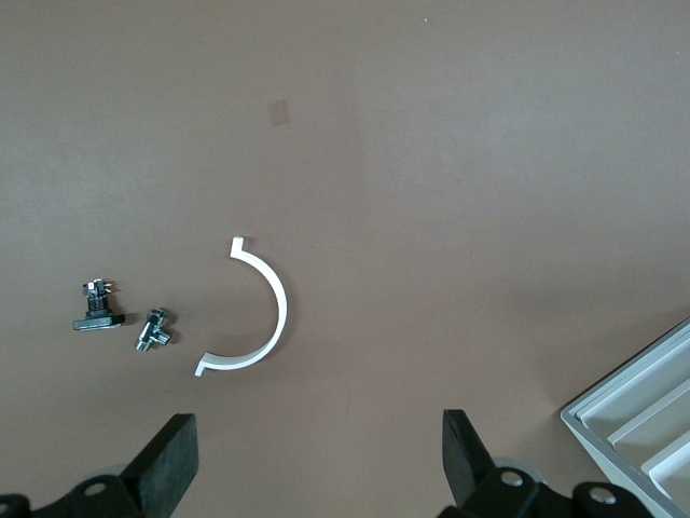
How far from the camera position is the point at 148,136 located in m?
0.530

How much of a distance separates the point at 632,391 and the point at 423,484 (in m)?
0.315

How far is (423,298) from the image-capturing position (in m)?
0.565

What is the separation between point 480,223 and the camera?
1.812 feet

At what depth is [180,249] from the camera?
0.550 meters

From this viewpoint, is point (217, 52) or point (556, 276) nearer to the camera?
point (217, 52)

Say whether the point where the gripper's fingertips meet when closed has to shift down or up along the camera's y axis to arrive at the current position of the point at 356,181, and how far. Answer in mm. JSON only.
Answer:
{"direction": "up", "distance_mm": 168}

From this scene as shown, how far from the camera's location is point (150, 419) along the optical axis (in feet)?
1.910

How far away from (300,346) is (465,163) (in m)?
0.328

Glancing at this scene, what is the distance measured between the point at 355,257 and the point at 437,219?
0.390 ft

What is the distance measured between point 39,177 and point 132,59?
0.193 meters

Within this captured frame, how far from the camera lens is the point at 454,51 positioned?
52.1cm

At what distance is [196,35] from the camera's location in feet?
1.685

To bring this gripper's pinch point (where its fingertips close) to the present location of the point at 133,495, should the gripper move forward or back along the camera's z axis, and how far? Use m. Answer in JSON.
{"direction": "back", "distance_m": 0.054}

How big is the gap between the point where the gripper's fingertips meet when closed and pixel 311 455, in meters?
0.482

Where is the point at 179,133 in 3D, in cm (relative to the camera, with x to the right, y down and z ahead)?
(-21.5, -16.6, 53.0)

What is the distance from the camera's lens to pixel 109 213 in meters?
0.542

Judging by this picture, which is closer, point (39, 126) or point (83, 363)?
point (39, 126)

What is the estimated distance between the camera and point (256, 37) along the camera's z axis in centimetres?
51.5

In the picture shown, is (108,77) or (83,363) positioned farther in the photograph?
(83,363)

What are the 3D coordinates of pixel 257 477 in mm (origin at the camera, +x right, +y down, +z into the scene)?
(-131, 308, 598)

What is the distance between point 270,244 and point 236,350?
15.3cm

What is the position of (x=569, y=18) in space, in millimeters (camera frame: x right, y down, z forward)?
(277, -306, 518)

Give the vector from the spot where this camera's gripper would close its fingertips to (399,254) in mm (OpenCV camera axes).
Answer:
(78, -75, 392)

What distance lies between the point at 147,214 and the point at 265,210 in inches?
6.11
